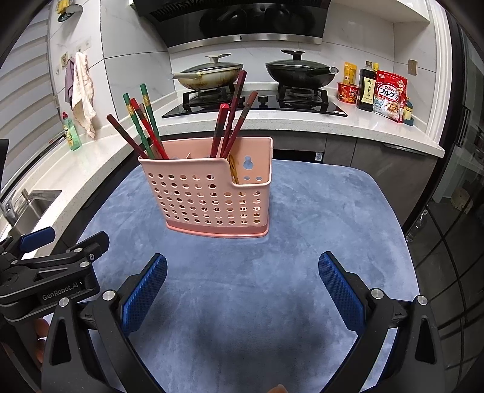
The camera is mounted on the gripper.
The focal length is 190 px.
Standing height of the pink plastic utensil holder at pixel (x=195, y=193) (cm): 14.3
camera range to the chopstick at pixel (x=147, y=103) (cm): 22.7
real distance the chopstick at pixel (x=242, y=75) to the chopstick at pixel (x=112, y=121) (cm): 17.3
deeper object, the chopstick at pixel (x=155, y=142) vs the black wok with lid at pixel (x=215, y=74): black wok with lid
